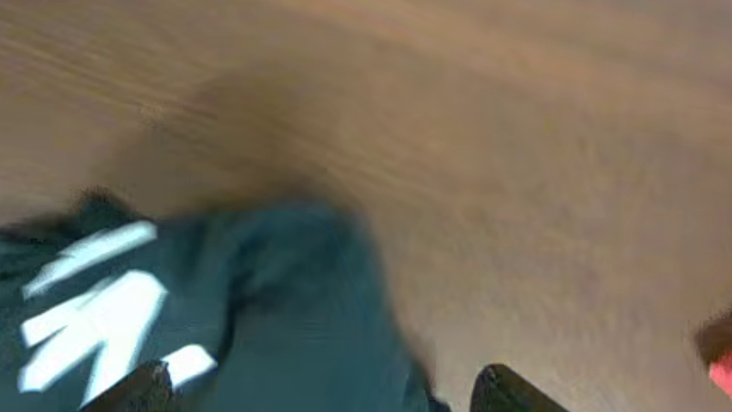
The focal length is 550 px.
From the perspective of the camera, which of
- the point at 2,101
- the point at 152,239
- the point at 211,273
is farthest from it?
the point at 2,101

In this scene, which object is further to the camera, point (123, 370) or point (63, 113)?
point (63, 113)

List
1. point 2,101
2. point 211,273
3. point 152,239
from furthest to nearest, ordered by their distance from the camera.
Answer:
point 2,101, point 152,239, point 211,273

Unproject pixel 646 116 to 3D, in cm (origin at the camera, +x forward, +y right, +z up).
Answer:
(38.4, 18.7, 6.0)

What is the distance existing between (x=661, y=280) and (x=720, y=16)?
18.8 cm

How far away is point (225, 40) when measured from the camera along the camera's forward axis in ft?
1.217

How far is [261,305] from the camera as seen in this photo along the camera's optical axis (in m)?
0.272

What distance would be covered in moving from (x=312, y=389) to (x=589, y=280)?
0.649 ft

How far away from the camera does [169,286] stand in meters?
0.264

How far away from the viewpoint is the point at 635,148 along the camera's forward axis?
0.381 meters

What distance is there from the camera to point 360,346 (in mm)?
288

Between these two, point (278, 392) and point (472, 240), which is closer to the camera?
point (278, 392)

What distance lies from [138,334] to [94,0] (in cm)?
24.4

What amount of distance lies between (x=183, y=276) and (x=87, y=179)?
0.143m

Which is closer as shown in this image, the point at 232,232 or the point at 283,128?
the point at 232,232

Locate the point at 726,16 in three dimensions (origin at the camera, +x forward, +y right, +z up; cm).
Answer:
(39.5, 24.7, 13.1)

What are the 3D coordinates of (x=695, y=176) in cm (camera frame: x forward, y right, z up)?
(38.1, 21.7, 2.0)

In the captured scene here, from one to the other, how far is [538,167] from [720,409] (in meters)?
0.187

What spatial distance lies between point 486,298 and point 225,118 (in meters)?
0.208

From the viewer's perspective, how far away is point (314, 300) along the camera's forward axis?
279 millimetres

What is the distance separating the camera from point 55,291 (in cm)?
29.5

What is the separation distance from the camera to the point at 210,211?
35.8 cm

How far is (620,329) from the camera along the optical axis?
36.7cm
